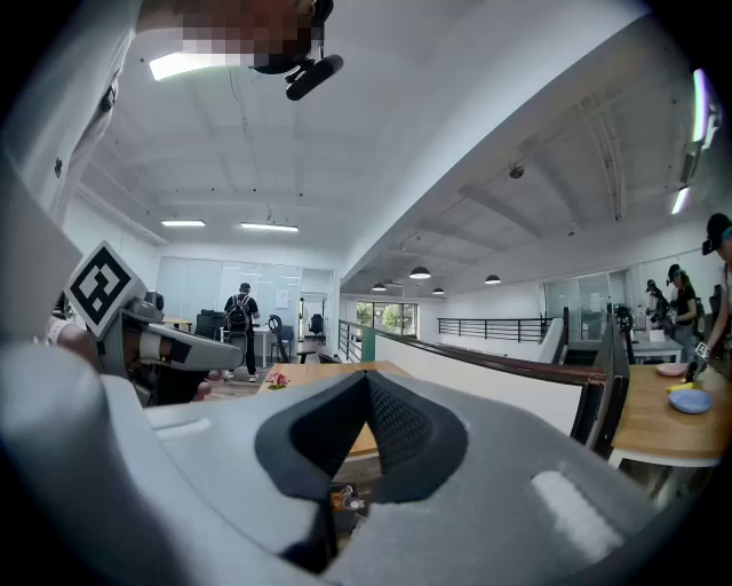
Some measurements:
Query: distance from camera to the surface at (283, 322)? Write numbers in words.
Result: three hundred ninety-seven centimetres
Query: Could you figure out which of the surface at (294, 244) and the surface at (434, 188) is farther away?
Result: the surface at (294, 244)
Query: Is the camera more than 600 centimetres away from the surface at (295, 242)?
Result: no
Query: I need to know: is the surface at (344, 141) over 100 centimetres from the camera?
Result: yes
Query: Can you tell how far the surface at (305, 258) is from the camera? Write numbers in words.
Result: four hundred forty-five centimetres
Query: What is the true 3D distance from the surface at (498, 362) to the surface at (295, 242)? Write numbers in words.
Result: four hundred eighty centimetres
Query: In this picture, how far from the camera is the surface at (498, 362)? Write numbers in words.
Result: sixty-three centimetres
